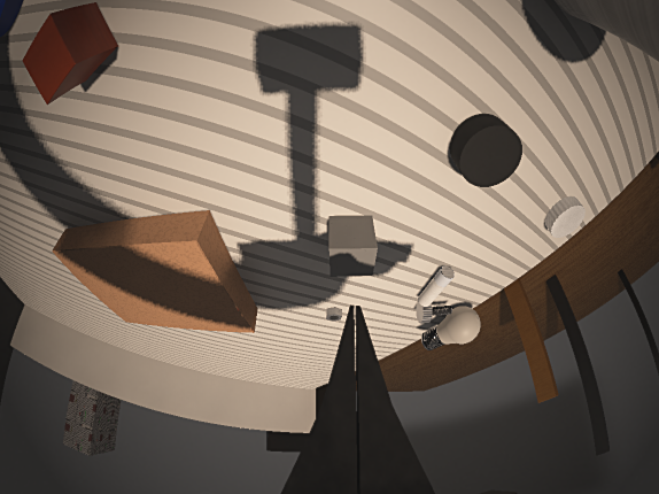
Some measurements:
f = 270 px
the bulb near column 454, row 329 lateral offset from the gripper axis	right by 12 cm
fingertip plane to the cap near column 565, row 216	7 cm
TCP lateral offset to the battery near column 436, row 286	right by 8 cm
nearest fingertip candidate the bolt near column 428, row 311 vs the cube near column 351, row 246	the cube
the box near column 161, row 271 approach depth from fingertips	4 cm
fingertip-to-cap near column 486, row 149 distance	11 cm
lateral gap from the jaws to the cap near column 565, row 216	right by 17 cm
